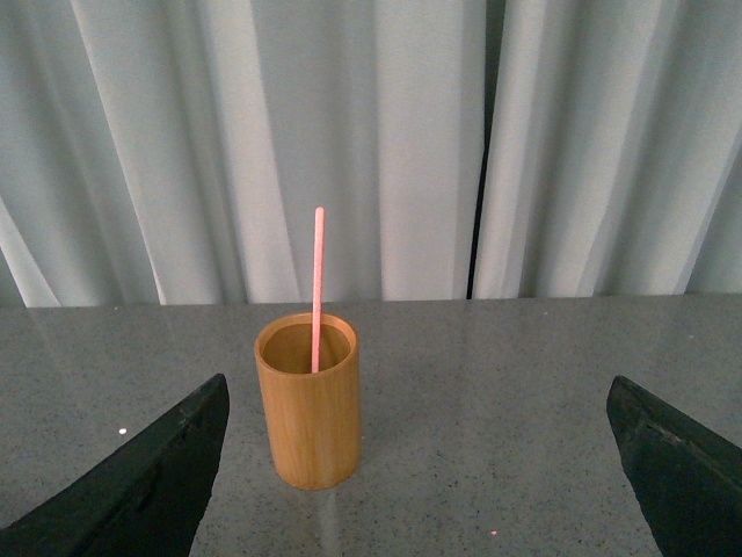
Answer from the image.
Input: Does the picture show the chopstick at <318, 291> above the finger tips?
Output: Yes
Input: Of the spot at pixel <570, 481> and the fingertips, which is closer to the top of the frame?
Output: The fingertips
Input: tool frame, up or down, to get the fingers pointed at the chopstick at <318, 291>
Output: Down
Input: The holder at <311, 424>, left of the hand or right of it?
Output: Left
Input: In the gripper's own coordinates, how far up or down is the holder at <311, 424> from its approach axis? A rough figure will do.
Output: Down 199 millimetres
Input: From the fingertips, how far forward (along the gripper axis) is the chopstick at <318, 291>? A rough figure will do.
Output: 262 millimetres
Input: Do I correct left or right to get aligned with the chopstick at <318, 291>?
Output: Left
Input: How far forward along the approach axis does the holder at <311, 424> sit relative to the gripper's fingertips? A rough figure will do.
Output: 176 millimetres
